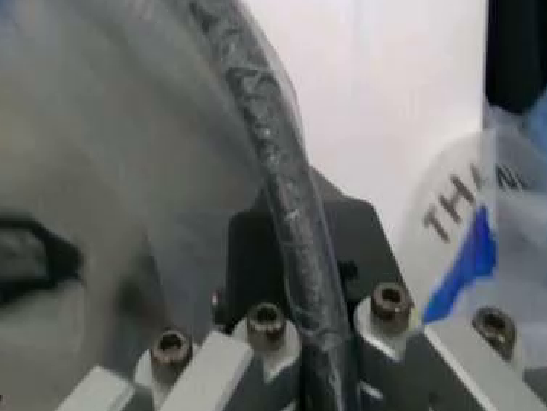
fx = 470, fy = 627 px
nearer the camera? pixel (102, 23) or pixel (466, 12)
Reply in plain English. Pixel (102, 23), it seems.
nearer the camera? pixel (518, 176) or pixel (105, 7)
Reply in plain English. Pixel (105, 7), it seems.
nearer the camera? pixel (520, 269) or pixel (404, 192)
Reply in plain English. Pixel (520, 269), it seems.
How much is the distance from pixel (105, 7) to pixel (520, 269)? Reply in plain English. About 35.6 centimeters apart.
What distance is pixel (476, 58) from the camera at? Reply in plain English. The camera is 43.6 centimeters from pixel (476, 58).
